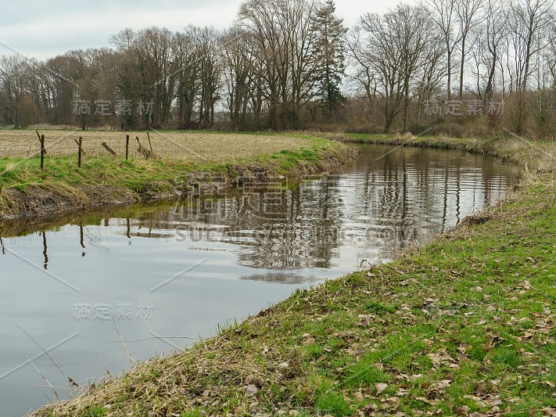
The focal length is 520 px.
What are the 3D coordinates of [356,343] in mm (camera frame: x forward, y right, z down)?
(6158, 936, 1602)

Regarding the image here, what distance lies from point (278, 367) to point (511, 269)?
4.72 m

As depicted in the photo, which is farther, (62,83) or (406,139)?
(62,83)

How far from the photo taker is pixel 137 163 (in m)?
20.4

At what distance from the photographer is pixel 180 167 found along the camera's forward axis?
21.2 metres

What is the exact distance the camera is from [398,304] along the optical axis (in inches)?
284

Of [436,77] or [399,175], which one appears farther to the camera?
[436,77]

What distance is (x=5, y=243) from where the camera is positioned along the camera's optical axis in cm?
1242

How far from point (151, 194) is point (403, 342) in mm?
13867

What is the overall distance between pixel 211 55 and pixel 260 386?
56.0 meters

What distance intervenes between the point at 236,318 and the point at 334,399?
310 cm

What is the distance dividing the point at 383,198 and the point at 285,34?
3966 centimetres

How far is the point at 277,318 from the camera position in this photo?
23.7 ft

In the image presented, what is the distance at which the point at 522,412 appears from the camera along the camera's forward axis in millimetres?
4488

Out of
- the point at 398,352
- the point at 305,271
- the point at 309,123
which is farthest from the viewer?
the point at 309,123

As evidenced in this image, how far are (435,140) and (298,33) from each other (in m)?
19.3

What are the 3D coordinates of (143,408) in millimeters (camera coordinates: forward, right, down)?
(5053, -1293, 1919)

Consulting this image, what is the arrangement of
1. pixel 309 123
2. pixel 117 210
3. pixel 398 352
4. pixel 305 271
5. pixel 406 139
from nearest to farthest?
1. pixel 398 352
2. pixel 305 271
3. pixel 117 210
4. pixel 406 139
5. pixel 309 123

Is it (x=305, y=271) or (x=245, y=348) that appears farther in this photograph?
(x=305, y=271)

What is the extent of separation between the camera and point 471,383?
199 inches

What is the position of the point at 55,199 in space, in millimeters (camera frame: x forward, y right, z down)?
(15962, -6741, -261)

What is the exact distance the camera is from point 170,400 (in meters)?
5.12

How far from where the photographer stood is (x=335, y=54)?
193ft
